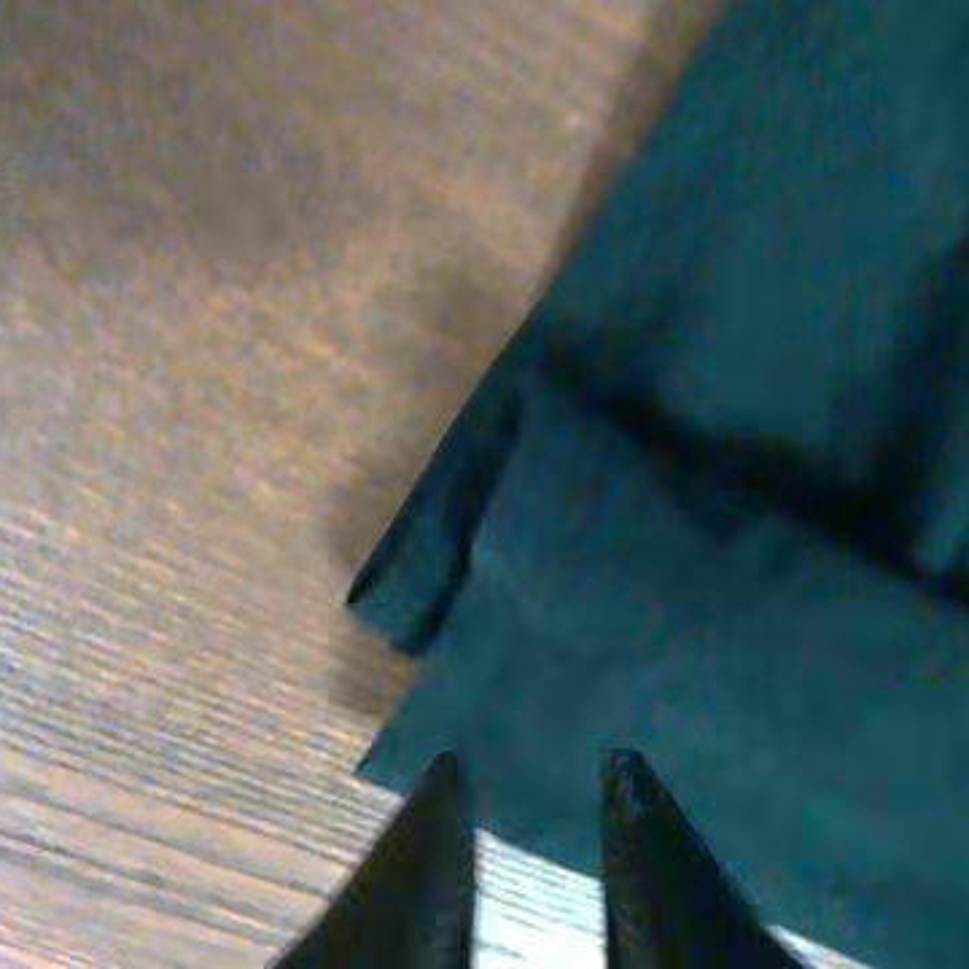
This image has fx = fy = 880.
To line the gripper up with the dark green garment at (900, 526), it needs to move 68 millimeters to the right.
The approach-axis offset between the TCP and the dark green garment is 76 millimeters.
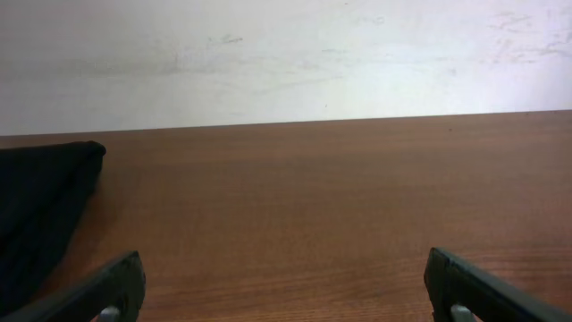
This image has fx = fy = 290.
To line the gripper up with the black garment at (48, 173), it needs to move 270 millimeters to the left.
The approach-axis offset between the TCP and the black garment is 215 millimeters.
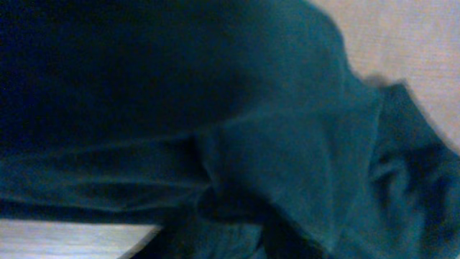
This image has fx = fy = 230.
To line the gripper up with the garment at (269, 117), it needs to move 36 millimeters to the right.
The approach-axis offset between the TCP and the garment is 121 millimeters.
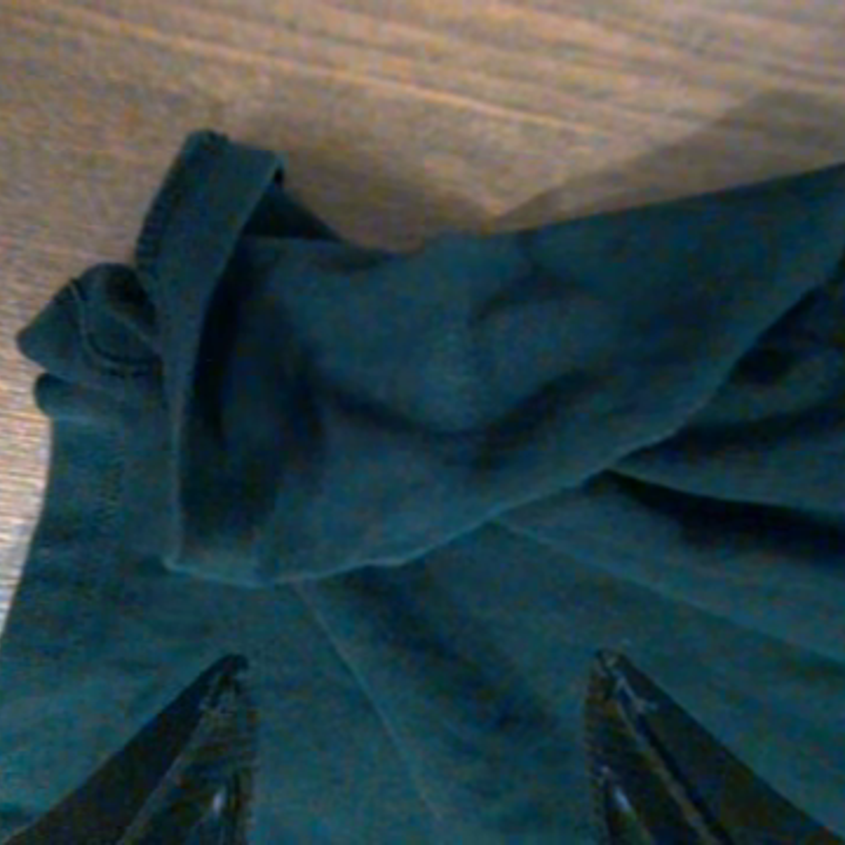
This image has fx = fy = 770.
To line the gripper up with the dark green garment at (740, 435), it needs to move 68 millimeters to the right.
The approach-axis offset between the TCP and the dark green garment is 75 millimeters.
